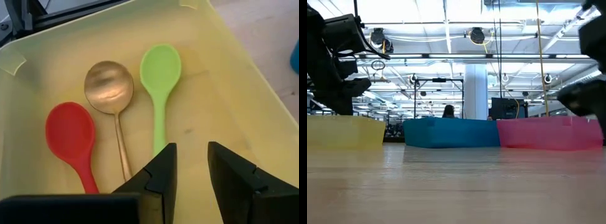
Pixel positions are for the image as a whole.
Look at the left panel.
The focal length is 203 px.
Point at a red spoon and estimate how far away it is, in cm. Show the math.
Location: (72, 138)
Edges: (50, 149), (92, 147)
Apparent span = √((92 - 50)² + (149 - 147)²) = 42 px
Actual span ≈ 3.6 cm
Depth = focal length · actual span / apparent span = 203 · 3.6 / 42 = 17.4 cm
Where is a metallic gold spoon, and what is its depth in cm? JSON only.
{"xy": [111, 93], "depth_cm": 19.5}
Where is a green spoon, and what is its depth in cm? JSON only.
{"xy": [159, 77], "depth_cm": 19.1}
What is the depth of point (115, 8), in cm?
18.2
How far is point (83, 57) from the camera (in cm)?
21.5
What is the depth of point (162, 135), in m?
0.172
